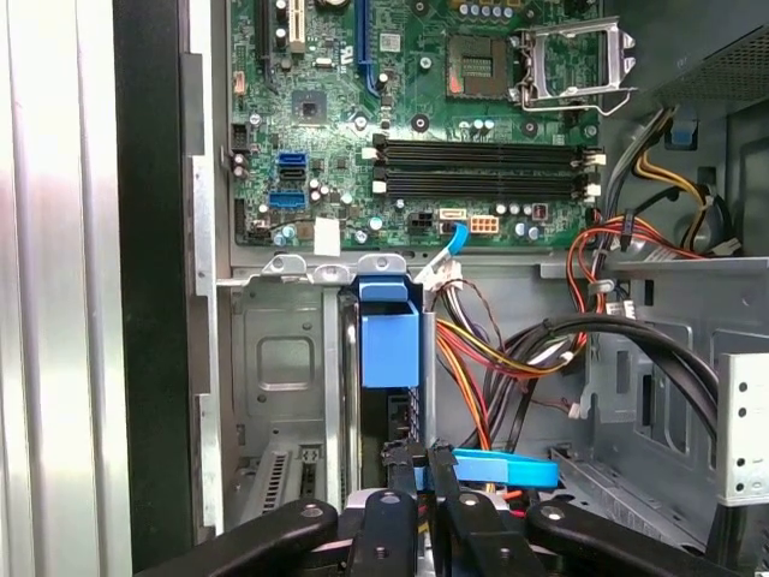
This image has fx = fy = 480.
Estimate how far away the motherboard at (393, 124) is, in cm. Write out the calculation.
Real size ≈ 24.5 cm
Edges: (231, 124), (597, 124)
Size in pixels = 597 − 231 = 366 px
Distance from the camera = focal length × real size ÷ size in pixels = 480 × 24.5 ÷ 366 = 32.1 cm
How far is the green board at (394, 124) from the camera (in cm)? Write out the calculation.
Real size ≈ 24.2 cm
Edges: (236, 124), (597, 124)
Size in pixels = 597 − 236 = 361 px
Distance from the camera = focal length × real size ÷ size in pixels = 480 × 24.2 ÷ 361 = 32.2 cm
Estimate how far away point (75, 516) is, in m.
0.31
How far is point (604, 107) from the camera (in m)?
0.32
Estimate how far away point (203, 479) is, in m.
0.16
